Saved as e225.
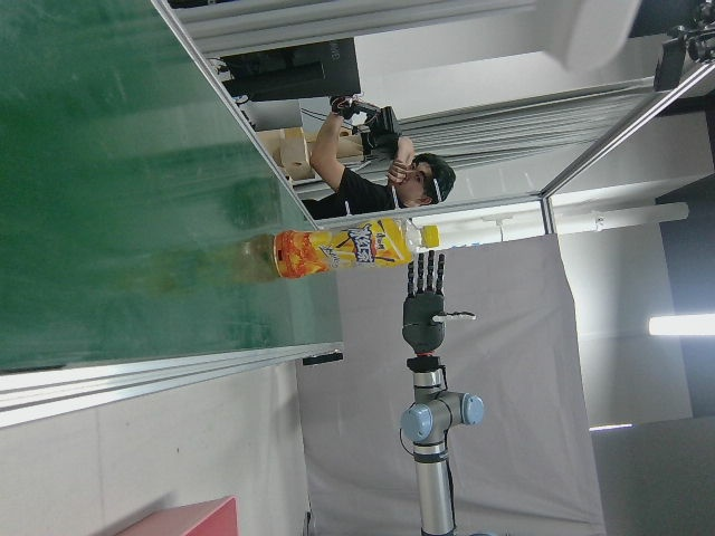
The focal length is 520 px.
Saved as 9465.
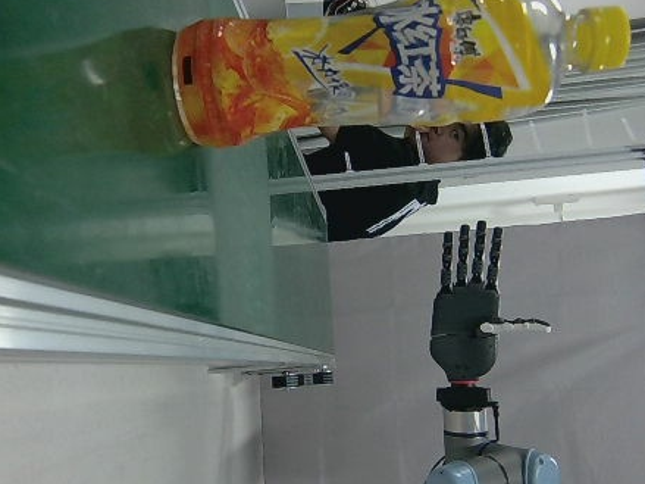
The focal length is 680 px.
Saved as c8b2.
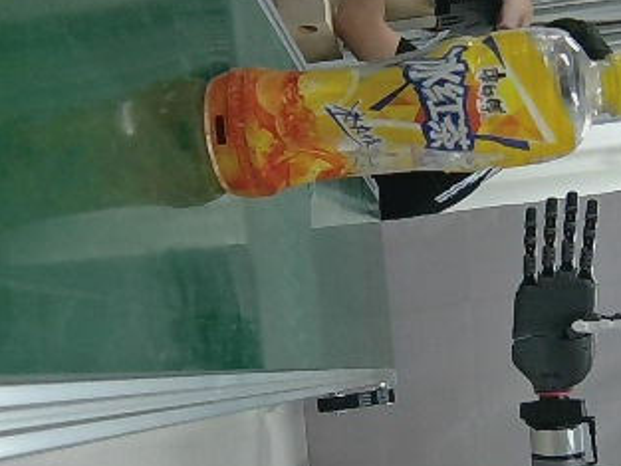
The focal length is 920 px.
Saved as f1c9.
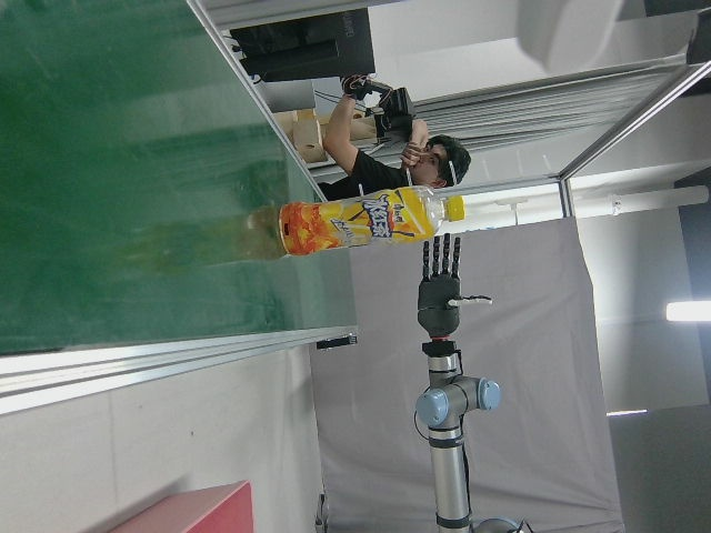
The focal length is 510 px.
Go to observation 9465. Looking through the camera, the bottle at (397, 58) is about 0.32 metres away.
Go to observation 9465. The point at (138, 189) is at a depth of 0.26 metres.
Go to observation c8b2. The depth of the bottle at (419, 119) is 0.45 metres.
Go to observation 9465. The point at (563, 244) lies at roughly 1.52 metres from the camera.
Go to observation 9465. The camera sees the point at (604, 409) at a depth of 1.45 metres.
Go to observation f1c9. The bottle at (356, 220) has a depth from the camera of 0.60 metres.
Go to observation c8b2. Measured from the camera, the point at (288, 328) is 0.61 metres away.
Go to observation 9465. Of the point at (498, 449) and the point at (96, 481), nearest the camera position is the point at (96, 481).
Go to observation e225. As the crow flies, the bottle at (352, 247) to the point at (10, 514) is 0.46 metres.
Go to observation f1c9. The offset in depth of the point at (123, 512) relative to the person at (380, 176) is -1.36 metres.
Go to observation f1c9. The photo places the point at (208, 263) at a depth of 0.35 metres.
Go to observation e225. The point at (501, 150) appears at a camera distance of 3.03 metres.
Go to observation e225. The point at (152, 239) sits 0.31 metres from the camera.
